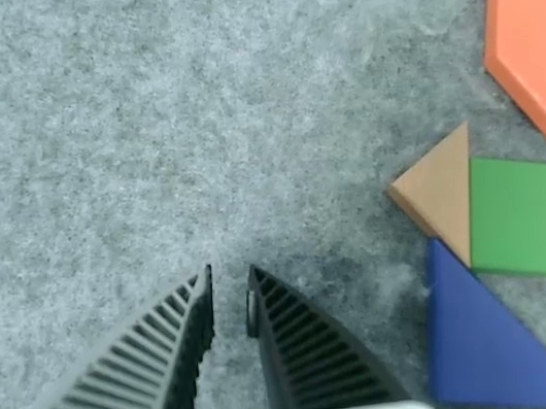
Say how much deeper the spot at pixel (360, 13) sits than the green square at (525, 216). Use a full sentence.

The offset in depth of the spot at pixel (360, 13) relative to the green square at (525, 216) is 3.0 centimetres.

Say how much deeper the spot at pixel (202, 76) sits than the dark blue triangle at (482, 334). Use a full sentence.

The offset in depth of the spot at pixel (202, 76) relative to the dark blue triangle at (482, 334) is 3.2 centimetres.

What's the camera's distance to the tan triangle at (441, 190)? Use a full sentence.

The image puts the tan triangle at (441, 190) at a depth of 14.7 centimetres.

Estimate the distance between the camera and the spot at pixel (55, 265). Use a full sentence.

The spot at pixel (55, 265) is at a depth of 15.2 centimetres.

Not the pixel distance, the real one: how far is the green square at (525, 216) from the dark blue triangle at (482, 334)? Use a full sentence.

Measured point to point, the green square at (525, 216) and the dark blue triangle at (482, 334) are 3.9 centimetres apart.

